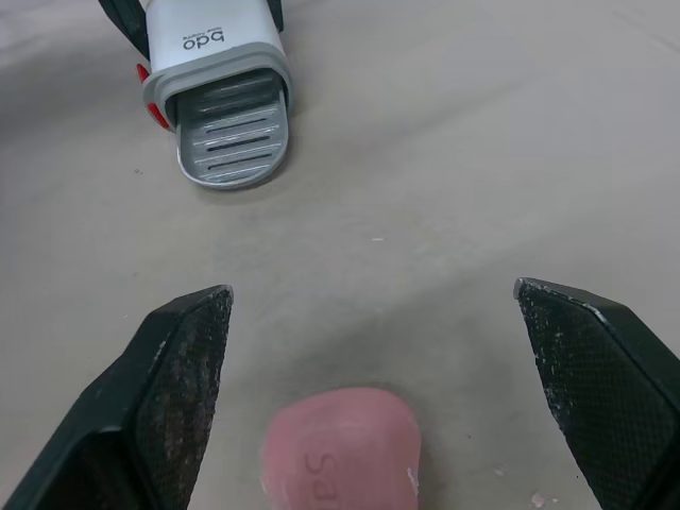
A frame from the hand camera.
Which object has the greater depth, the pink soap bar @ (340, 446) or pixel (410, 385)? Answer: The more distant is pixel (410, 385).
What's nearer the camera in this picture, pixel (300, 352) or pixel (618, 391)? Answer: The closer one is pixel (618, 391).
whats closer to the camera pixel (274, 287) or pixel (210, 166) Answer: Should be pixel (274, 287).
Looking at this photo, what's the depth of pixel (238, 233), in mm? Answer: Depth: 179 mm.
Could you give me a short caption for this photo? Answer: A gripper's view as it hovers over a tabletop scene.
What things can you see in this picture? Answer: A pink bar with raised or stamped lettering, a white and grey holder with a slotted tray and red parts, and dark gripper fingers, all over a grey surface.
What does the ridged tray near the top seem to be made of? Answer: Grey plastic, it seems
